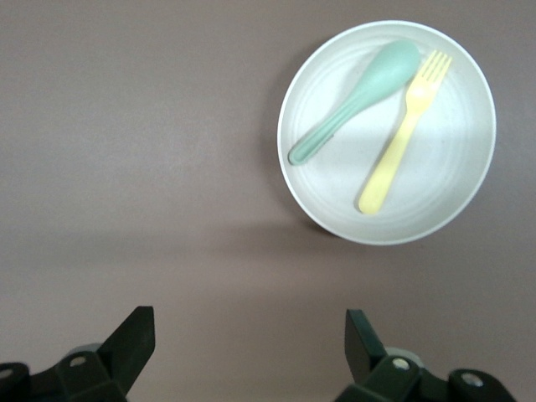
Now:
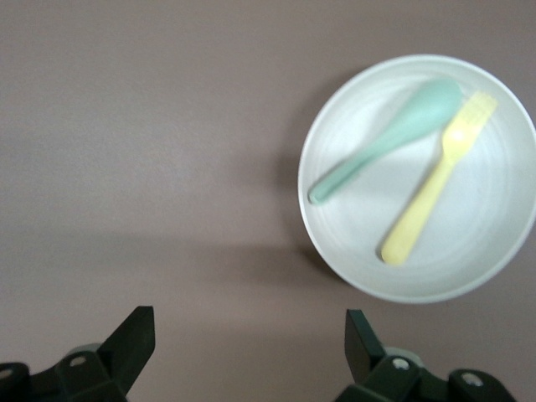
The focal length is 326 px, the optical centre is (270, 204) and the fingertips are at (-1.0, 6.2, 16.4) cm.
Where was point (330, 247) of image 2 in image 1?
[312, 203]
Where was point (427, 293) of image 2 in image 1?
[402, 236]
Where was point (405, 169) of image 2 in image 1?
[374, 127]
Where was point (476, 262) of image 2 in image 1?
[443, 206]
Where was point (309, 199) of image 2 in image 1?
[289, 161]
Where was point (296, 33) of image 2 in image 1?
[265, 9]
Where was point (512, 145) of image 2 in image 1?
[468, 97]
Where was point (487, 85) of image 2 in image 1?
[441, 43]
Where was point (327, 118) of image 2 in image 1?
[299, 85]
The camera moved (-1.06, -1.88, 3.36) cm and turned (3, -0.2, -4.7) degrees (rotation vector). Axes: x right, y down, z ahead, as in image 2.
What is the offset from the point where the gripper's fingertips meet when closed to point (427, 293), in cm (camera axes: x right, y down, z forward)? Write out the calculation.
Match in image 1: (402, 236)
Lens distortion: small
Corrected for the turn = (402, 236) rotated by (-3, 0.2, 4.7) degrees = (401, 264)
Parallax in y = 264 - 293 = -29 px
Pixels from centre = 264 - 204 = 60 px
Depth = (focal length × move down - pixels from centre × move ahead) / parallax = (326 × (-1.88) - 60 × 3.36) / (-29) = (-612.88 - 201.6) / (-29) = -814.48 / (-29) = 28.1 cm
Right of the camera ≈ 13.7 cm
Down from the camera ≈ 7.8 cm
From the fingertips = (right, down, depth) - fingertips = (13.7, 7.8, 28.1) - (-1.0, 6.2, 16.4) = (14.7, 1.6, 11.7) cm
Between the fingers? no
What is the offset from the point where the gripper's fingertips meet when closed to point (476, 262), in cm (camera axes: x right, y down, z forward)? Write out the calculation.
Match in image 1: (443, 206)
Lens distortion: small
Corrected for the turn = (443, 206) rotated by (-3, 0.2, 4.7) degrees = (444, 237)
Parallax in x = 444 - 476 = -32 px
Pixels from centre = 444 - 270 = 174 px
Depth = (focal length × move right - pixels from centre × move ahead) / parallax = (326 × (-1.06) - 174 × 3.36) / (-32) = (-345.56 - 584.64) / (-32) = -930.2 / (-32) = 29.1 cm
Right of the camera ≈ 18.6 cm
Down from the camera ≈ 5.2 cm
From the fingertips = (right, down, depth) - fingertips = (18.6, 5.2, 29.1) - (-1.0, 6.2, 16.4) = (19.6, -1.0, 12.7) cm
Between the fingers? no
